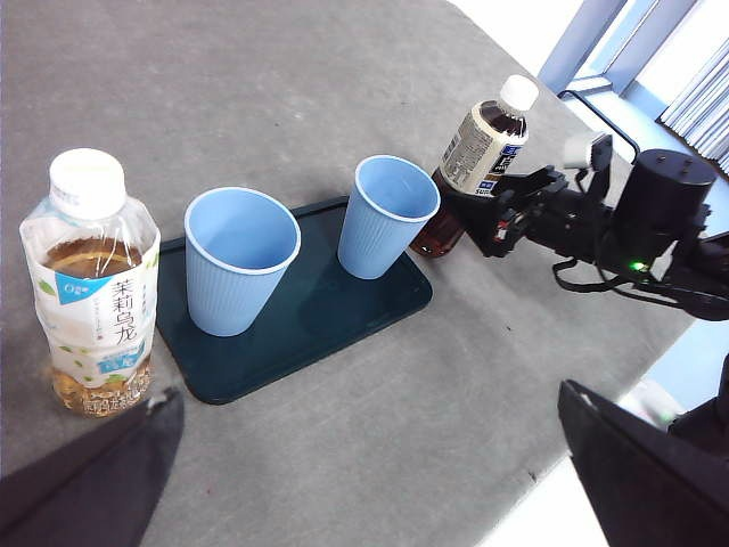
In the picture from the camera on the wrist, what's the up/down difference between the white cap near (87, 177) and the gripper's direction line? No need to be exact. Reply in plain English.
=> To bring the jaws onto the white cap near (87, 177) vertically in the wrist view, the gripper should travel 3 cm up.
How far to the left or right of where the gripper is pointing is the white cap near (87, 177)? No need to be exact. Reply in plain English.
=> The off-center distance of the white cap near (87, 177) from the gripper centerline is 13 cm left.
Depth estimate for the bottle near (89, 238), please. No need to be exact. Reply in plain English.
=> The image puts the bottle near (89, 238) at a depth of 26 cm.
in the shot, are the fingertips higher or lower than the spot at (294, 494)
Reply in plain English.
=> In the shot, the fingertips appear higher than the spot at (294, 494).
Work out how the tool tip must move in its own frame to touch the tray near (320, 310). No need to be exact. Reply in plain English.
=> The hand-frame displacement from the fingertips to the tray near (320, 310) is 5 cm left, 14 cm down and 36 cm forward.
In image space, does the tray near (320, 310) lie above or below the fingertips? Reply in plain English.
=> In the 2D image, the tray near (320, 310) is above the fingertips.
